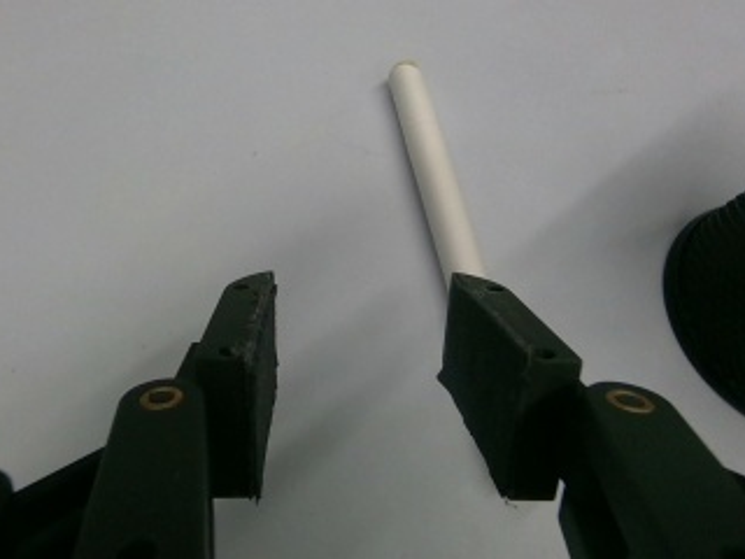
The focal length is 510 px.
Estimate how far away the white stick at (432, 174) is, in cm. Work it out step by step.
Physical size ≈ 1.3 cm
Endpoints: (415, 179), (453, 168)
Size in pixels = √((453 − 415)² + (179 − 168)²) = 40 px
Depth = focal length × physical size / size in pixels = 510 × 1.3 / 40 = 16.6 cm
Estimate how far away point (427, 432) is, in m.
0.148
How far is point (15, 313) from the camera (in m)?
0.153
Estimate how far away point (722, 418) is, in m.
0.155
